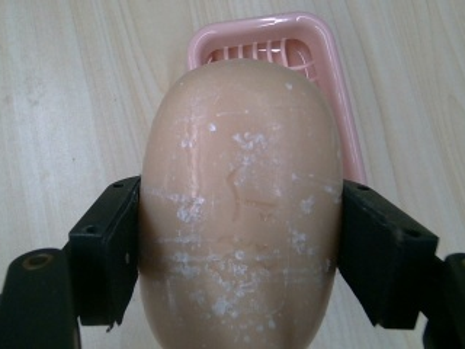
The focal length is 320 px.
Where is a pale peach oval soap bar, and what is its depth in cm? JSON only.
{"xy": [240, 214], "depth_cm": 6.9}
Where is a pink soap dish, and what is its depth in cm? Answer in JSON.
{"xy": [286, 39], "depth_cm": 18.4}
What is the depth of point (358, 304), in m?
0.20
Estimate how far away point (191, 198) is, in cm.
7.0
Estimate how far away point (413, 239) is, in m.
0.06
